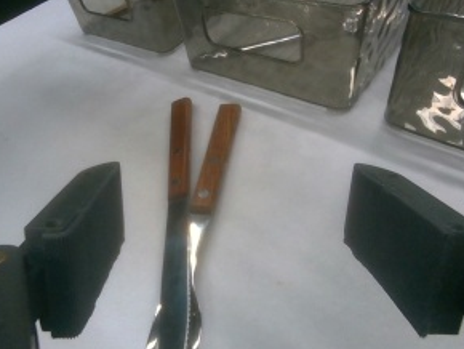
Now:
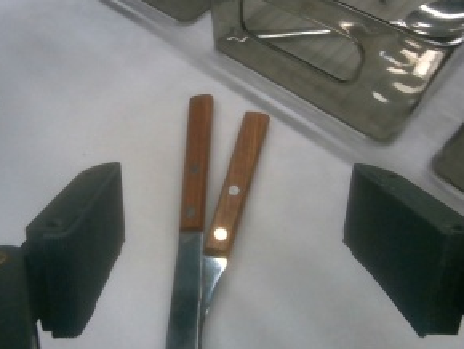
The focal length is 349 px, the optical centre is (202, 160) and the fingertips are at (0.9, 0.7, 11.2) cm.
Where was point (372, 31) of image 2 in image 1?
[304, 12]
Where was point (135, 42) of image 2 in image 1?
[123, 75]
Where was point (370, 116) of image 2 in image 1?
[326, 91]
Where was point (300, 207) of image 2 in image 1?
[274, 170]
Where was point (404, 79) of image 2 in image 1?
[339, 48]
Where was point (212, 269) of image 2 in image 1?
[196, 226]
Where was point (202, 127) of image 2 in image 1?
[183, 120]
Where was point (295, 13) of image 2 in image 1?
[244, 14]
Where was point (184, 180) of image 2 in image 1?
[169, 160]
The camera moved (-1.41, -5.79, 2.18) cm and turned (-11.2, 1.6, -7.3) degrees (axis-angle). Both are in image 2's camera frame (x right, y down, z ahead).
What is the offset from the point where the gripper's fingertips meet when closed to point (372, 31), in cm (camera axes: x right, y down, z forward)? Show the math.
Same point in image 1: (304, 12)
Lens distortion: small
Corrected for the turn = (304, 12) rotated by (11.2, -1.6, 7.3) degrees = (328, -59)
Parallax in y = -59 - 31 = -90 px
Pixels from centre = -59 - 160 = -219 px
Depth = (focal length * move down - pixels from centre * move ahead) / parallax = (349 * (-5.79) - (-219) * 2.18) / (-90) = (-2020.71 - (-477.42)) / (-90) = -1543.29 / (-90) = 17.1 cm
Right of the camera = (x - centre x) * depth / focal length = (372 - 202) * 17.1 / 349 = 8.3 cm
Down from the camera = (y - centre y) * depth / focal length = (31 - 160) * 17.1 / 349 = -6.3 cm
Offset = (right, down, depth) - fingertips = (8.3, -6.3, 17.1) - (0.9, 0.7, 11.2) = (7.4, -7.0, 5.9) cm
Between the fingers? no
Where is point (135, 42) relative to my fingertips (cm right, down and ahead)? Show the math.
Same point in image 1: (123, 75)
Lens distortion: small
Corrected for the turn = (123, 75) rotated by (11.2, -1.6, 7.3) degrees = (123, -14)
Parallax in y = -14 - 42 = -56 px
Pixels from centre = -14 - 160 = -174 px
Depth = (focal length * move down - pixels from centre * move ahead) / parallax = (349 * (-5.79) - (-174) * 2.18) / (-56) = (-2020.71 - (-379.32)) / (-56) = -1641.39 / (-56) = 29.3 cm
Right of the camera = (x - centre x) * depth / focal length = (135 - 202) * 29.3 / 349 = -5.6 cm
Down from the camera = (y - centre y) * depth / focal length = (42 - 160) * 29.3 / 349 = -9.9 cm
Offset = (right, down, depth) - fingertips = (-5.6, -9.9, 29.3) - (0.9, 0.7, 11.2) = (-6.5, -10.6, 18.1) cm
Between the fingers? no
